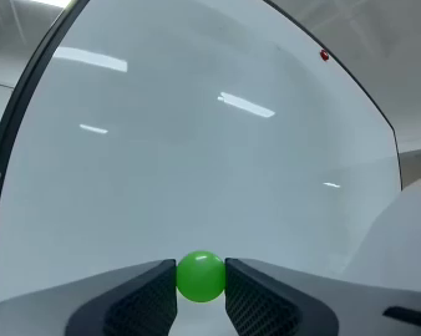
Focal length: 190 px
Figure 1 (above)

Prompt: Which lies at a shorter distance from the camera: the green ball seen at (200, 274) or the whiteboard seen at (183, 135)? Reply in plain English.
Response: The green ball is in front.

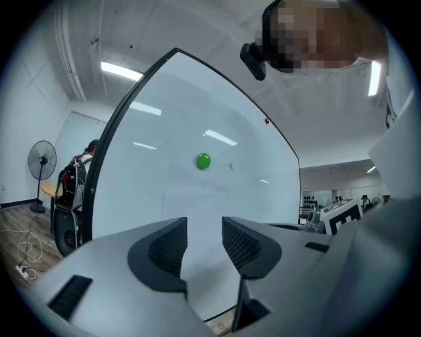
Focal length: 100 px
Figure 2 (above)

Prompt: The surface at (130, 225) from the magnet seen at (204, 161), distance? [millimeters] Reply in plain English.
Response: approx 185 mm

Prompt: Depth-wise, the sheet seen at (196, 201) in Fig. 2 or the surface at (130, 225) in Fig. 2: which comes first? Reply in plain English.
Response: That's the surface at (130, 225) in Fig. 2.

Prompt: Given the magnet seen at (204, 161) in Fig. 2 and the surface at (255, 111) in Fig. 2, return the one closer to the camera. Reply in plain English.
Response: The magnet seen at (204, 161) in Fig. 2, I think.

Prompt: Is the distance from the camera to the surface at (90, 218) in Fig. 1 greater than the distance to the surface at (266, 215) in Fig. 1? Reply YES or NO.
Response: NO.

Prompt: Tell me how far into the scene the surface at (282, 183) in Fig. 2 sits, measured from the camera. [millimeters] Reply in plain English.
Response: About 449 mm from the camera.

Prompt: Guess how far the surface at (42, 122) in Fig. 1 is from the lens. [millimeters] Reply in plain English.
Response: The depth is 125 mm.

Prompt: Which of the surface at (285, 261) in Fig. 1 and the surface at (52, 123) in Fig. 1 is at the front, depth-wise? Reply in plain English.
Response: The surface at (52, 123) in Fig. 1 is nearer the lens.

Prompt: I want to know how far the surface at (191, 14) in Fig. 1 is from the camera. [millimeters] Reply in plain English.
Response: Approximately 216 mm.

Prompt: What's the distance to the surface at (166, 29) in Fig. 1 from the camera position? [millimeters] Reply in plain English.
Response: 194 mm from the camera.

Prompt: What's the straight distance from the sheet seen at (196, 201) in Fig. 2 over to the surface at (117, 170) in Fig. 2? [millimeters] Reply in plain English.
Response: It comes to 154 mm.

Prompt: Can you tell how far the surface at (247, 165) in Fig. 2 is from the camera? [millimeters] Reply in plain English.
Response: The depth is 297 mm.

